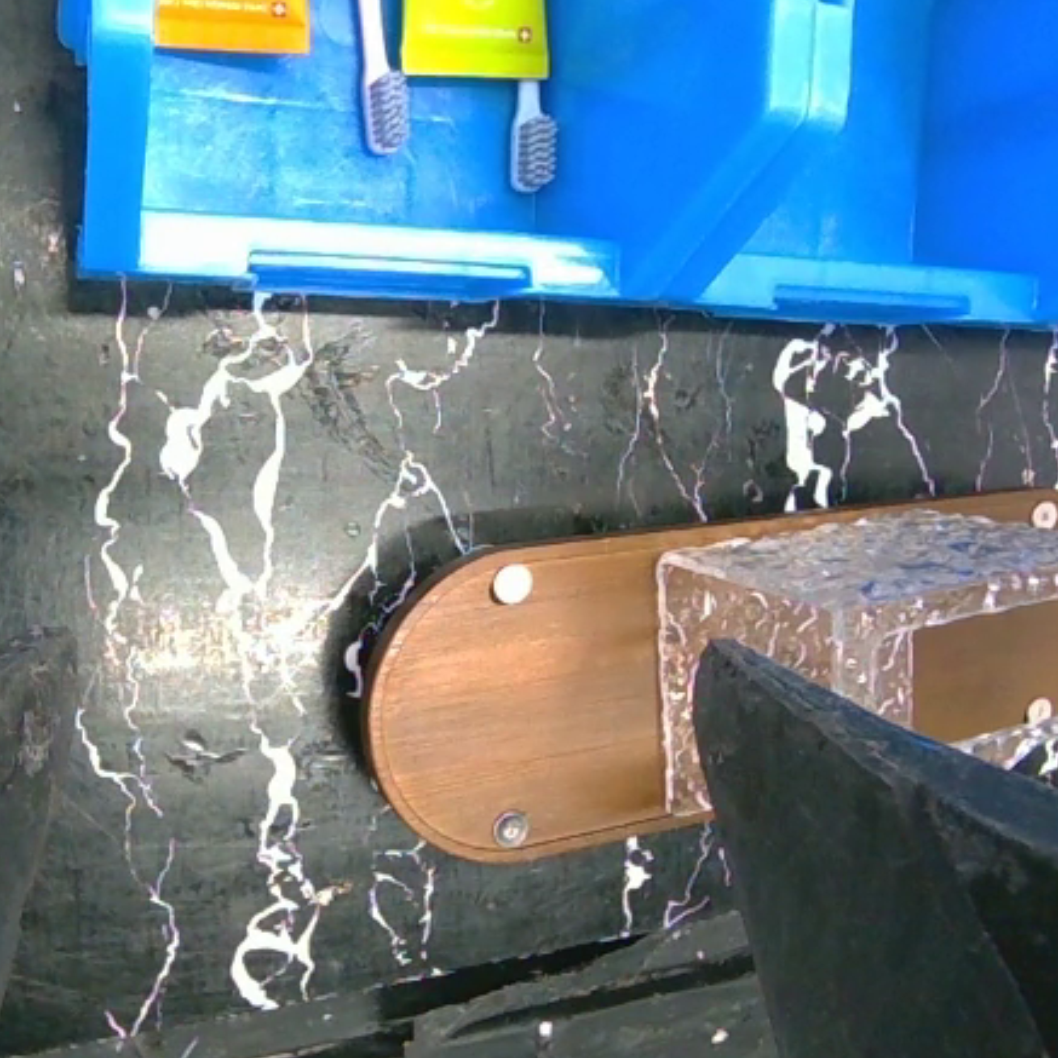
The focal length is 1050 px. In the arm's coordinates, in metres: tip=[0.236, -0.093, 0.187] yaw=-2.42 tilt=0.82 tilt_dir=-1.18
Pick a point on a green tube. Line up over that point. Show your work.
Green tube: at (483, 25)
Where the gripper would land: (193, 529)
Error right in the picture ≈ 0.081 m
Error up in the picture ≈ 0.145 m
Picture right, in the arm's axes = (cos(yaw), sin(yaw)) = (cos(-2.42), sin(-2.42)) = (-0.751, -0.661)
Picture up, in the arm's axes = (-sin(yaw), cos(yaw)) = (0.661, -0.751)
Move = error right × picture right + error up × picture up = 0.081 × (-0.751, -0.661) + 0.145 × (0.661, -0.751) = (0.035, -0.162) m
Goal = tip + move = (0.236, -0.093) + (0.035, -0.162) = (0.271, -0.255) m
Distance to move = √(0.035² + (-0.162)²) = 0.166 m
Lined up before the move (within 0.02 m)? 0.166 ≥ 0.02, so no
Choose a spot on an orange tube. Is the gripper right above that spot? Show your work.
Orange tube: at (233, 15)
Where the gripper would land: (193, 529)
Error right in the picture ≈ 0.010 m
Error up in the picture ≈ 0.139 m
Picture right, in the arm's axes = (cos(yaw), sin(yaw)) = (cos(-2.42), sin(-2.42)) = (-0.751, -0.661)
Picture up, in the arm's axes = (-sin(yaw), cos(yaw)) = (0.661, -0.751)
Move = error right × picture right + error up × picture up = 0.010 × (-0.751, -0.661) + 0.139 × (0.661, -0.751) = (0.084, -0.111) m
Goal = tip + move = (0.236, -0.093) + (0.084, -0.111) = (0.320, -0.204) m
Distance to move = √(0.084² + (-0.111)²) = 0.139 m
Lined up (within 0.02 m)? 0.139 ≥ 0.02, so no
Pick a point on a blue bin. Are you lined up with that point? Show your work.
Blue bin: at (1010, 134)
Where the gripper would land: (193, 529)
Error right in the picture ≈ 0.260 m
Error up in the picture ≈ 0.126 m
Picture right, in the arm's axes = (cos(yaw), sin(yaw)) = (cos(-2.42), sin(-2.42)) = (-0.751, -0.661)
Picture up, in the arm's axes = (-sin(yaw), cos(yaw)) = (0.661, -0.751)
Move = error right × picture right + error up × picture up = 0.260 × (-0.751, -0.661) + 0.126 × (0.661, -0.751) = (-0.112, -0.266) m
Goal = tip + move = (0.236, -0.093) + (-0.112, -0.266) = (0.124, -0.359) m
Distance to move = √((-0.112)² + (-0.266)²) = 0.289 m
Lined up (within 0.02 m)? 0.289 ≥ 0.02, so no
